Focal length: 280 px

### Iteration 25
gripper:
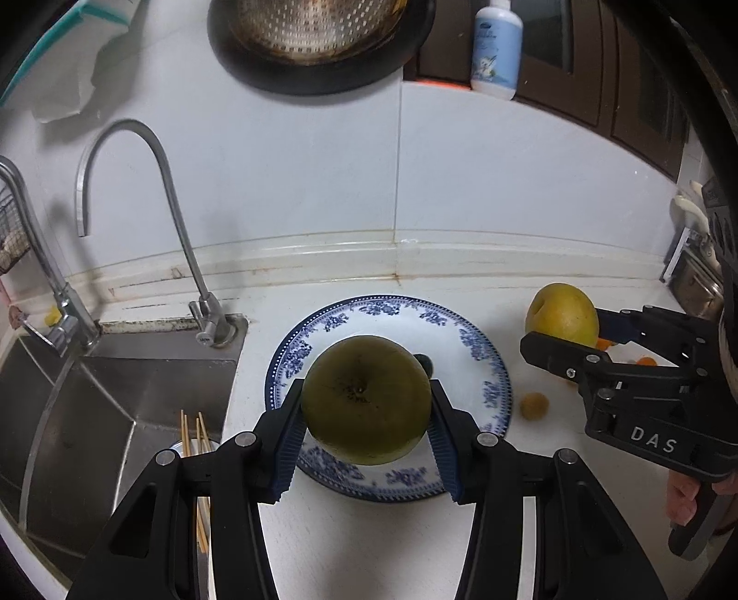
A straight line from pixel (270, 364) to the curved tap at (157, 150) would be 21.8 cm long.
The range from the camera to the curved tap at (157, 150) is 15.6 cm.
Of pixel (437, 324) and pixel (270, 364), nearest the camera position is pixel (270, 364).

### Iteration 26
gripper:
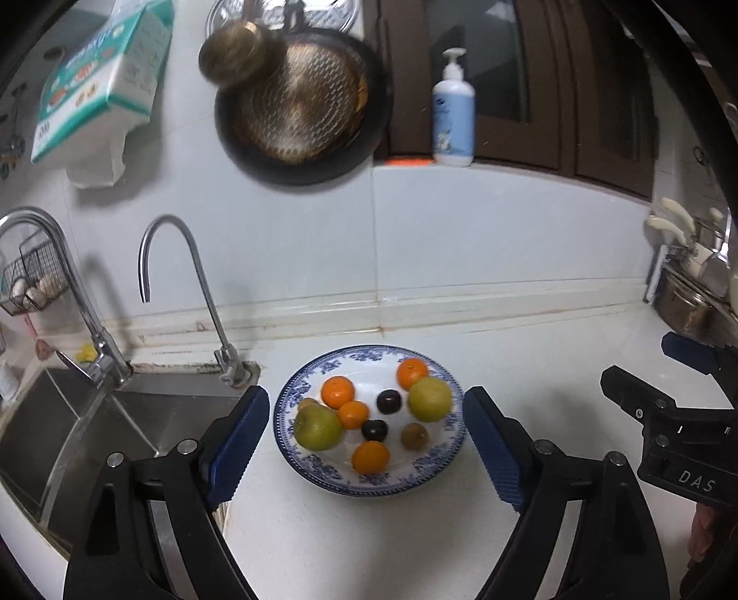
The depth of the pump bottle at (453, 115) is 30.6 cm.
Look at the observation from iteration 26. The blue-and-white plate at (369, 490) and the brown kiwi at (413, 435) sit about 7.1 cm from each other.
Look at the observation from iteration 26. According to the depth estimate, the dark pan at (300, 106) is 25.2 cm from the camera.
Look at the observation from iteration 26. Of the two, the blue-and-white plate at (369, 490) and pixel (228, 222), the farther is pixel (228, 222).
